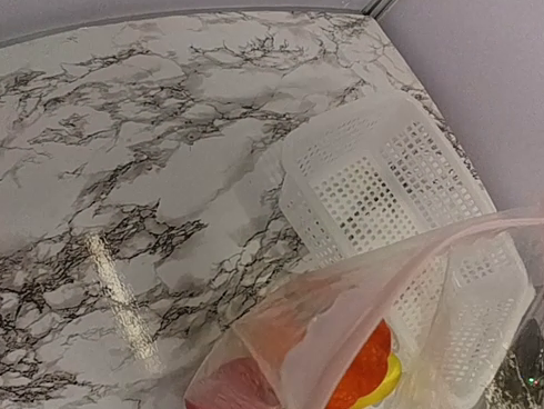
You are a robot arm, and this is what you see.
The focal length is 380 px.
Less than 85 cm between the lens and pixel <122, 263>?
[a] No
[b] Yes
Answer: [b]
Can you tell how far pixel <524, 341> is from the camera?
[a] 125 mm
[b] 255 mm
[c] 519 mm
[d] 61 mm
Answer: [c]
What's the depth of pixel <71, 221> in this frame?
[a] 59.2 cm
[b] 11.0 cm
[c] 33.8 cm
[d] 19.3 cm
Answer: [c]
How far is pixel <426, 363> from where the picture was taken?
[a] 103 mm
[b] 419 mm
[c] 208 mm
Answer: [b]
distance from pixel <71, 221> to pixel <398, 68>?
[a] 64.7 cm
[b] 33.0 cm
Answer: [a]
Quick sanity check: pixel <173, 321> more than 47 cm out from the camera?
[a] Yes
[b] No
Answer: [b]
